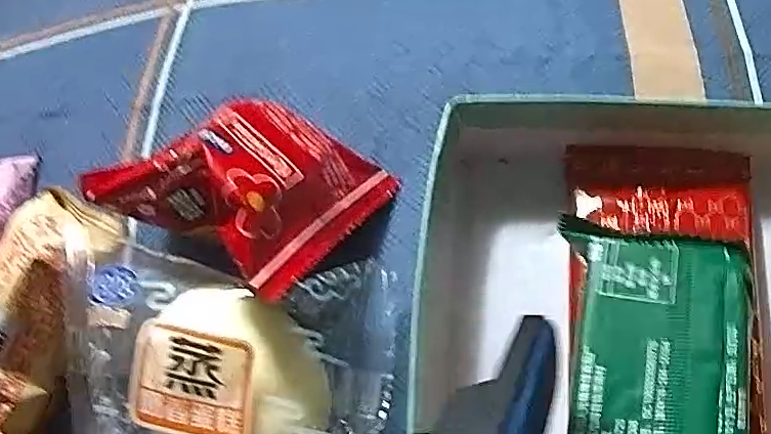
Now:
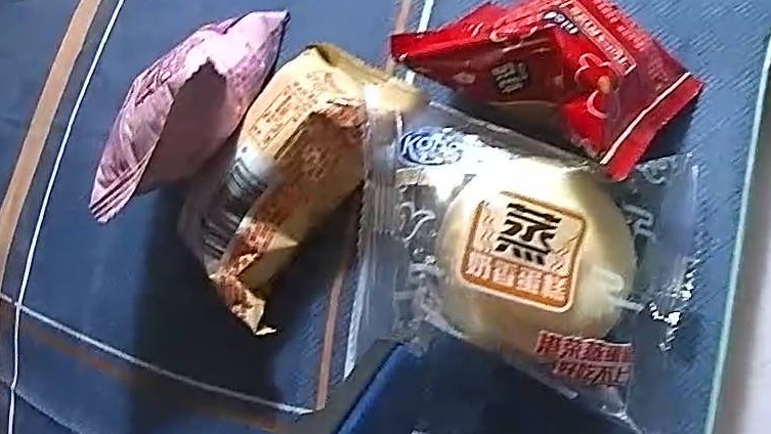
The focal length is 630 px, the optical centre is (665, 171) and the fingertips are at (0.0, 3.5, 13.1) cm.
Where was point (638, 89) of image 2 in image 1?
[309, 200]
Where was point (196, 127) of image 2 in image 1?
out of view
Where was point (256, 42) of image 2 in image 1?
[2, 190]
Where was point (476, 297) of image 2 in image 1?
out of view
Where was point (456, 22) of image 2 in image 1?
[157, 152]
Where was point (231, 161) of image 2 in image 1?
out of view
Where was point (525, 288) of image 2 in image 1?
[200, 424]
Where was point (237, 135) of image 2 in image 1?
out of view
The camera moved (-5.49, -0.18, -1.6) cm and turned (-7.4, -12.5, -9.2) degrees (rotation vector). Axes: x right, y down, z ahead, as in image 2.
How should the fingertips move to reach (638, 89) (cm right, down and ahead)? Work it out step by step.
Same point in image 1: (309, 200)
Lens distortion: too large to triangulate
Depth ~ 19.0 cm
Right of the camera = (x - centre x) * depth / focal length = (638 - 665) * 19.0 / 630 = -0.8 cm
Down from the camera = (y - centre y) * depth / focal length = (89 - 171) * 19.0 / 630 = -2.5 cm
From the fingertips = (right, down, depth) - fingertips = (-0.8, -2.5, 19.0) - (0.0, 3.5, 13.1) = (-0.8, -6.0, 5.9) cm
If I closed now, would that point be between the fingertips? no
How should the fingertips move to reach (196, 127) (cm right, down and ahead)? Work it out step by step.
Same point in image 1: out of view, so can't triangulate
Depth ~ 15.0 cm
Right of the camera ~ -14.0 cm
Down from the camera ~ -1.3 cm
From the fingertips = (right, down, depth) - fingertips = (-14.0, -1.3, 15.0) - (0.0, 3.5, 13.1) = (-14.0, -4.8, 1.9) cm
If I closed now, would that point be between the fingertips? no
